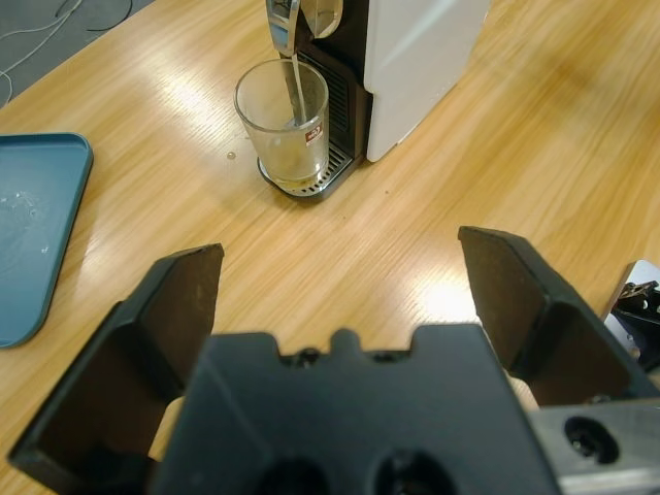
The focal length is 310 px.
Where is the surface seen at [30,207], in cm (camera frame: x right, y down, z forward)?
(-33.1, -6.4, 32.3)

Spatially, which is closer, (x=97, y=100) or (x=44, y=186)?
(x=44, y=186)

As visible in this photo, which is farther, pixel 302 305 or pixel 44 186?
pixel 44 186

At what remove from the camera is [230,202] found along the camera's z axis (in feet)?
1.08

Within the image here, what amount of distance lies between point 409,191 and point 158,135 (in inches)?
11.68

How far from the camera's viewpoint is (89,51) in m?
0.40

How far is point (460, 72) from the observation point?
364mm

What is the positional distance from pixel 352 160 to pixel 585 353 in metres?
0.28

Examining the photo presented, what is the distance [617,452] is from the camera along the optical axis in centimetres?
4.5

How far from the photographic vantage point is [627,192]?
0.34m

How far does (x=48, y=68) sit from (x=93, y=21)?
349 millimetres

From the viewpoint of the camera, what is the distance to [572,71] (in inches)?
15.37

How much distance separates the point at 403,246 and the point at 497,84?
25.7cm

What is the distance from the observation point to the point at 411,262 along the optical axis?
31.0 centimetres

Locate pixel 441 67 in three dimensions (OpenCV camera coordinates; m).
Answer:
(0.106, -0.202, 0.308)

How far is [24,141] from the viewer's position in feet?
1.14

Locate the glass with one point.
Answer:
(284, 121)

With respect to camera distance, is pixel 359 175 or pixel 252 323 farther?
pixel 359 175
